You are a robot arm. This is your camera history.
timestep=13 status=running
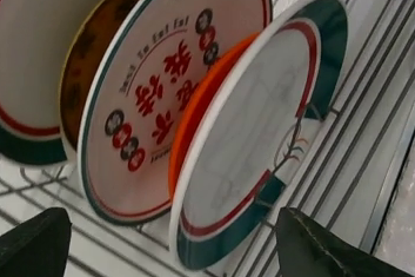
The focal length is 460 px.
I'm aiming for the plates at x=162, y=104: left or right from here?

left

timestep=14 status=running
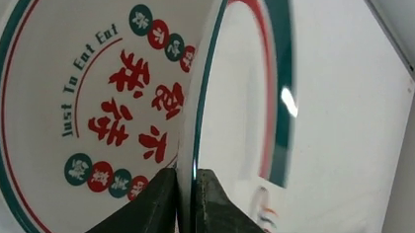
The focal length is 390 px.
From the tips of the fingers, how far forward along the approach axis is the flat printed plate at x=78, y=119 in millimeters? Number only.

51

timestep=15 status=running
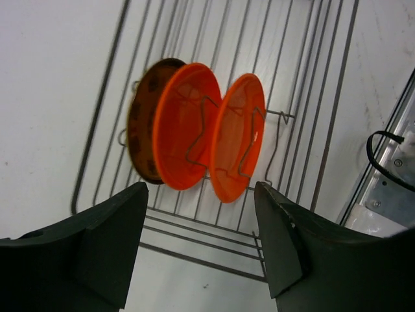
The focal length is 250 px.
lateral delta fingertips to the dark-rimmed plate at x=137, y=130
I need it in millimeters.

left: 70

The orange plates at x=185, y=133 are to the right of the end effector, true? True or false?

False

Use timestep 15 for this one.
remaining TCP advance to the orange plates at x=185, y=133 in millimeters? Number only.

122

